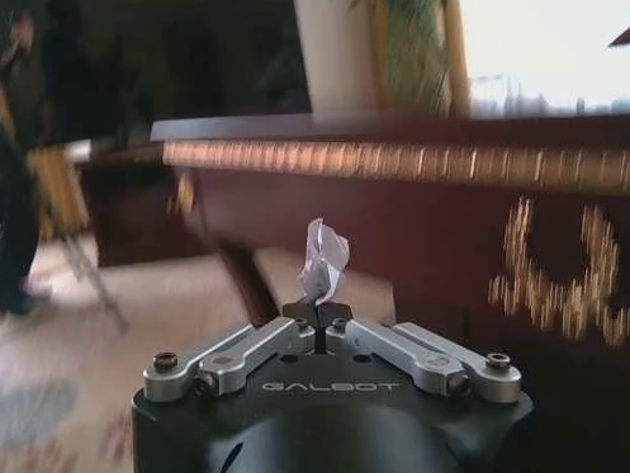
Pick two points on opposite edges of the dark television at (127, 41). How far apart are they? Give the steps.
Real size: about 131.8 cm
Edge pixels: (37, 57), (295, 13)
Apparent size = sqrt((295 - 37)^2 + (57 - 13)^2) = 262 px
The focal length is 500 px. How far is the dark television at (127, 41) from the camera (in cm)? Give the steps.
Distance from the camera = focal length * real size / apparent size = 500 * 131.8 / 262 = 251.5 cm
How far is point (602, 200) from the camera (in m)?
0.273
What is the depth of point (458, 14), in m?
2.624
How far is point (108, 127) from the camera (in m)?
2.564
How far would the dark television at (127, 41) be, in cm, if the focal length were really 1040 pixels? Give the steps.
Distance from the camera = focal length * real size / apparent size = 1040 * 131.8 / 262 = 523.2 cm
